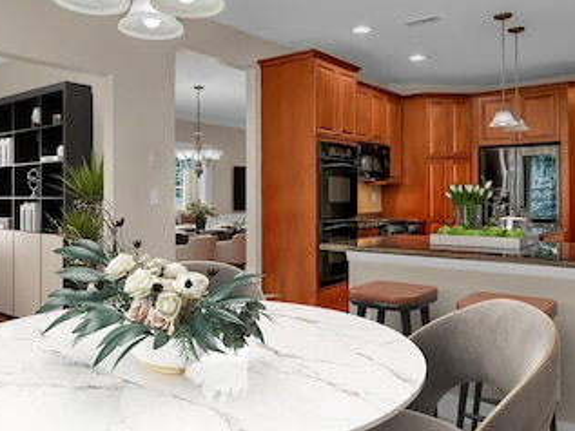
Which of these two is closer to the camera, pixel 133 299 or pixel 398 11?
pixel 133 299

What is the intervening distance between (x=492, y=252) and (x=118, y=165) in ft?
7.96

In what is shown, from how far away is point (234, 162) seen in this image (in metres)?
10.6

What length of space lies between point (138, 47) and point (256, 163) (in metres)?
1.59

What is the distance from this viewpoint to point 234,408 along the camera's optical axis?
3.44 ft

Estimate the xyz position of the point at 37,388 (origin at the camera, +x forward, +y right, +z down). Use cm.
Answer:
(114, -52, 35)

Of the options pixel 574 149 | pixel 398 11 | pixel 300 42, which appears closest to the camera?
pixel 398 11

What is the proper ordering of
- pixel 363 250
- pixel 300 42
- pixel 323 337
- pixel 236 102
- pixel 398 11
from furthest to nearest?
1. pixel 236 102
2. pixel 300 42
3. pixel 398 11
4. pixel 363 250
5. pixel 323 337

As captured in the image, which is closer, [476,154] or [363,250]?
[363,250]

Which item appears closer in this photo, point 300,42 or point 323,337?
point 323,337

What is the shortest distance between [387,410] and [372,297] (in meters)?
1.77

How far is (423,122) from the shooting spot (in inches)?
265

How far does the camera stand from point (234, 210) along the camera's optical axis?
10.5 m

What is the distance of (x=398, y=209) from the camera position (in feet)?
22.6

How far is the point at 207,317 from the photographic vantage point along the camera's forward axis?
1.17 metres

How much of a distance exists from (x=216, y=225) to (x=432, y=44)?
226 inches

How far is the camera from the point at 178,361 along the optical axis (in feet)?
3.99

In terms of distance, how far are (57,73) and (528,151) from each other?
5068mm

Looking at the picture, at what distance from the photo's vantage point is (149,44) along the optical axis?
155 inches

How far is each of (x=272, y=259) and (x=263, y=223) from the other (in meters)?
0.34

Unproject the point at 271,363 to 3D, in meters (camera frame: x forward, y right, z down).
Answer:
(1.35, -0.04, 0.35)

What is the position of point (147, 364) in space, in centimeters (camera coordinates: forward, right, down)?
(128, -32, 34)

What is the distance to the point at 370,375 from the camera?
126 centimetres
